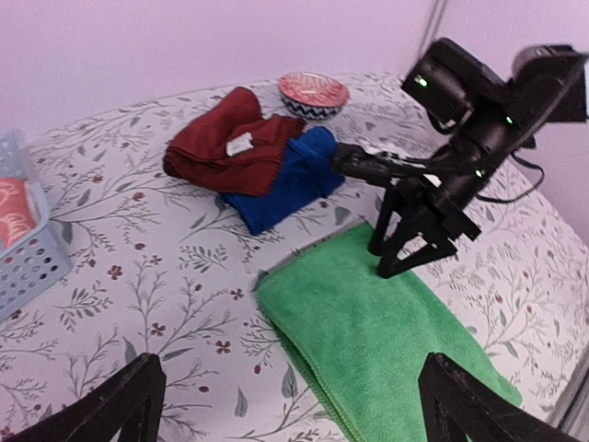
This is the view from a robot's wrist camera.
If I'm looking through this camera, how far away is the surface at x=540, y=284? 34.7 centimetres
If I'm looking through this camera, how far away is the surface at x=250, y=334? 26.7 centimetres
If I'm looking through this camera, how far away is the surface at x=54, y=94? 38.2 centimetres
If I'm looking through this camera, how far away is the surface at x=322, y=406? 23.2 centimetres
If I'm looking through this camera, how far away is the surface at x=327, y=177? 35.6 centimetres
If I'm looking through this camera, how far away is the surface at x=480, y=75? 21.9 centimetres
